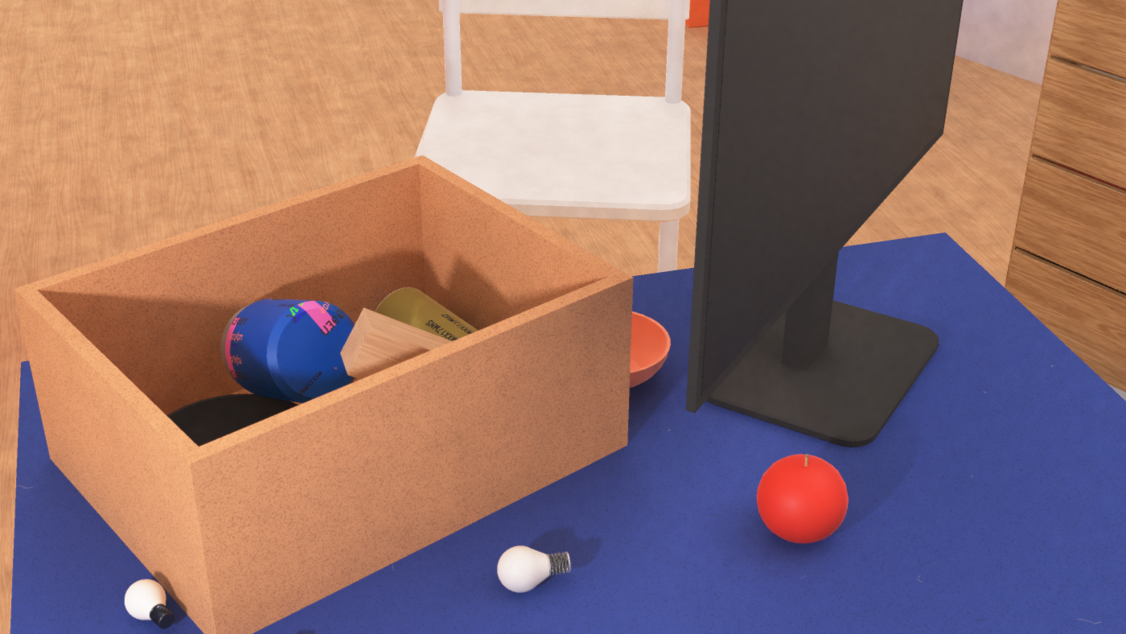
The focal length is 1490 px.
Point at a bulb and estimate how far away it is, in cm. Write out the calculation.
Position in the image: (149, 603)
Opposite edges: (137, 581), (154, 622)
Apparent size = sqrt((154 - 137)^2 + (622 - 581)^2) = 44 px
Physical size ≈ 3.3 cm
Depth = focal length * physical size / apparent size = 1490 * 3.3 / 44 = 111.8 cm
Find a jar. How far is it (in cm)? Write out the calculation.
Position in the image: (287, 348)
Opposite edges: (285, 400), (290, 299)
Apparent size = sqrt((290 - 285)^2 + (400 - 299)^2) = 101 px
Physical size ≈ 8.2 cm
Depth = focal length * physical size / apparent size = 1490 * 8.2 / 101 = 121.0 cm
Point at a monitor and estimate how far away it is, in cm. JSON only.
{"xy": [799, 195], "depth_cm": 120.3}
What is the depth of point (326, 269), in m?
1.381
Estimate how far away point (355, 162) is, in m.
3.409
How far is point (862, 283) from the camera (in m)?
1.553
